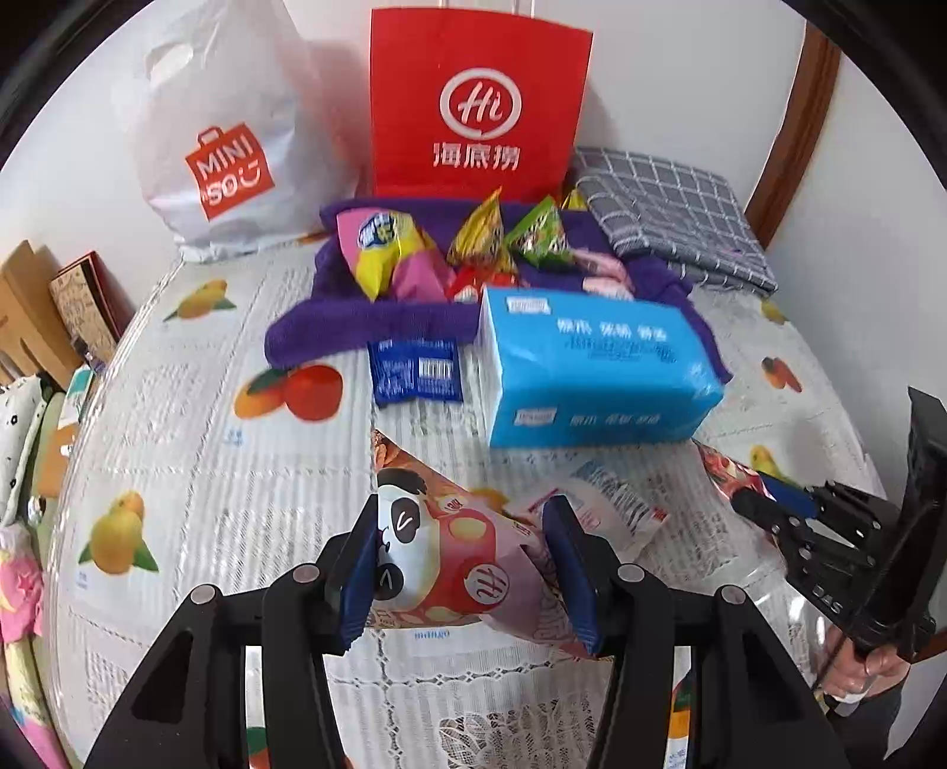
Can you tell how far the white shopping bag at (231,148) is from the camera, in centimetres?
23.2 centimetres
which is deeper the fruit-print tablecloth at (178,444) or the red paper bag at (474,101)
the red paper bag
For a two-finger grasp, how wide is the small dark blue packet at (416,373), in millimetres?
59 millimetres
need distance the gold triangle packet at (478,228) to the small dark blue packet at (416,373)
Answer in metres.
0.128 metres
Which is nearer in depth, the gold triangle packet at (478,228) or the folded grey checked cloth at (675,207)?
the gold triangle packet
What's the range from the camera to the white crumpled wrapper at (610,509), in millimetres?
178 millimetres
